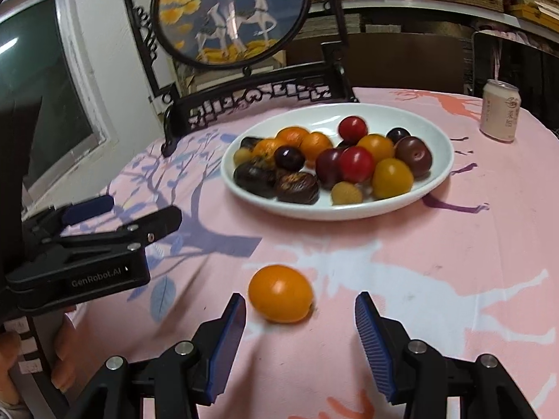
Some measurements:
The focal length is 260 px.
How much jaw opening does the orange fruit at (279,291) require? 4.1 centimetres.
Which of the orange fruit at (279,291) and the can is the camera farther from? The can.
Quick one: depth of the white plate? 34.6 centimetres.
